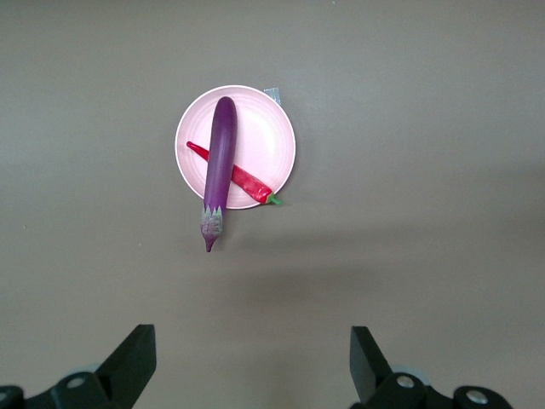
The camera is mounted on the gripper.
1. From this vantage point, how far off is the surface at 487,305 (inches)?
22.1 inches
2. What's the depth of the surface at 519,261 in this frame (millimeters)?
548 millimeters
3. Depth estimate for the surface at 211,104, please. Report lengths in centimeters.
53.8 centimeters
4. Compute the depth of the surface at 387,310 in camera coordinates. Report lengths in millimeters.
577 millimeters
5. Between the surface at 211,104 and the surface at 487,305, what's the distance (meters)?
0.578 meters
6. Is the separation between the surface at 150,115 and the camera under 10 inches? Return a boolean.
false
